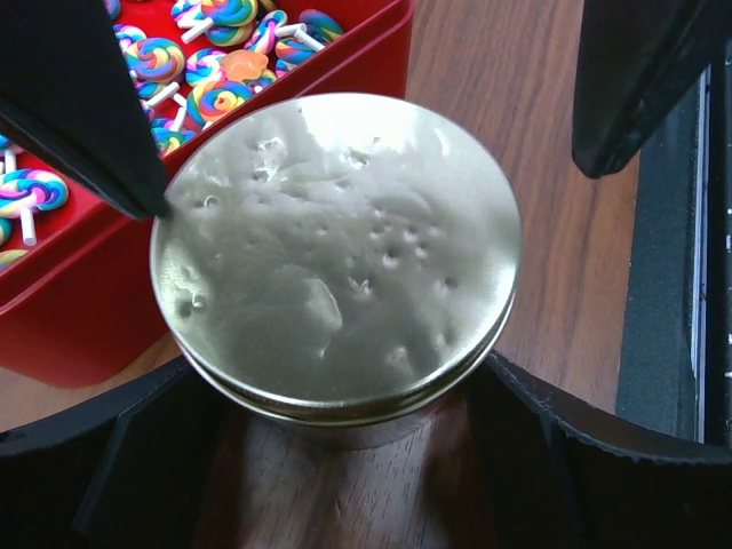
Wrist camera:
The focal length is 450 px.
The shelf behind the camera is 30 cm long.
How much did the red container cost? The photo can't show what the red container cost.
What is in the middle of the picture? It is a round, shiny metal lid with a dented top.
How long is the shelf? The shelf is 30 cm long.
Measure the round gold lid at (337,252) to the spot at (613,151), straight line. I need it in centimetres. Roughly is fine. Approx. 5 centimeters.
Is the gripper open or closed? The gripper is open.
